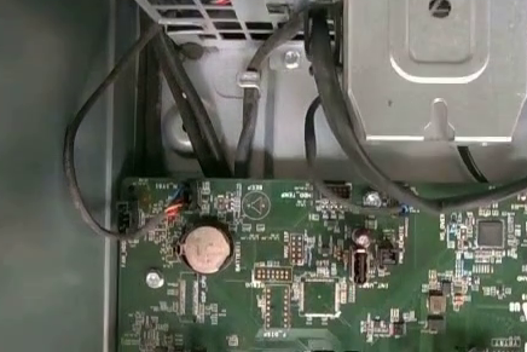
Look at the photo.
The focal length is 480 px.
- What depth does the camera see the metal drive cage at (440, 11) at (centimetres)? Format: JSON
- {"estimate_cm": 12.8}
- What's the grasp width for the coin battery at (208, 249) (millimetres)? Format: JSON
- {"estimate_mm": 23}
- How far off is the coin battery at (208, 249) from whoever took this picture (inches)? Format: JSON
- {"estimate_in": 8.0}
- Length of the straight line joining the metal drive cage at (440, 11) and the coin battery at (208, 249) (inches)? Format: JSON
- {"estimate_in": 5.2}
